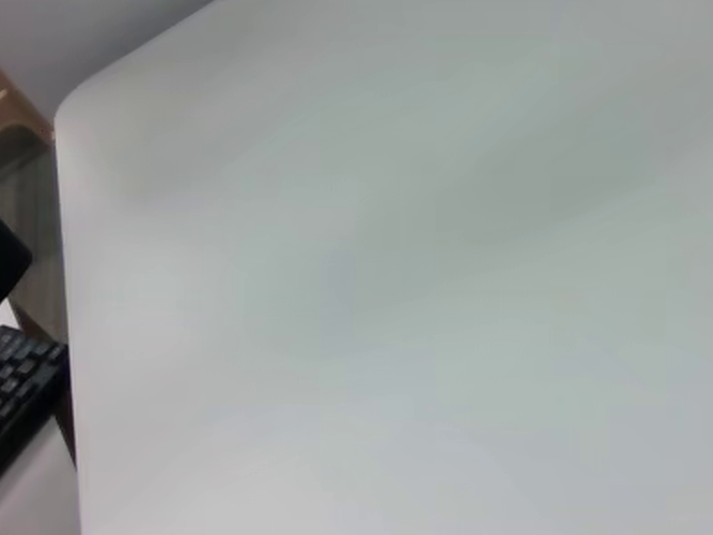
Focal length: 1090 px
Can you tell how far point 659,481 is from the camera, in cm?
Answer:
32.7 centimetres.
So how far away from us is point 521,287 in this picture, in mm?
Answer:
411 millimetres.
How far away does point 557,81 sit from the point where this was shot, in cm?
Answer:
48.0 centimetres.
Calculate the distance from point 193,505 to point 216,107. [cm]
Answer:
26.4 centimetres.
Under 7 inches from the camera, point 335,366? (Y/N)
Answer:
N.
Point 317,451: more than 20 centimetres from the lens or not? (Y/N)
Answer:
Y.
